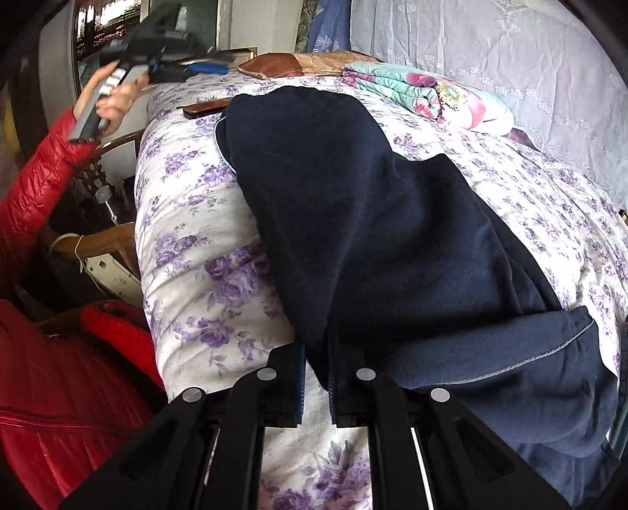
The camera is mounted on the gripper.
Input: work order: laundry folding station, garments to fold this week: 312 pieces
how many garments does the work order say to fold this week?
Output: 312 pieces
Input: Tell me the distance from the viewpoint to the navy pants near (373, 219). A rough figure will do. Write numbers in words.
Output: eighteen centimetres
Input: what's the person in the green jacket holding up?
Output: the jacket is actually red, and they're holding up a black and grey handheld device.
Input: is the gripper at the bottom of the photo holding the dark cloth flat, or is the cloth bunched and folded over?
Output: bunched and folded over
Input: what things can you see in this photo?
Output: there's a dark navy garment on a floral bedsheet, a folded patterned blanket, something brown behind it, a wooden chair, a person in red holding a device, and black gripper jaws.
Input: In terms of distance to the camera, which is greater: the folded teal blanket near (424, 98) or the point at (194, 365)?
Output: the folded teal blanket near (424, 98)
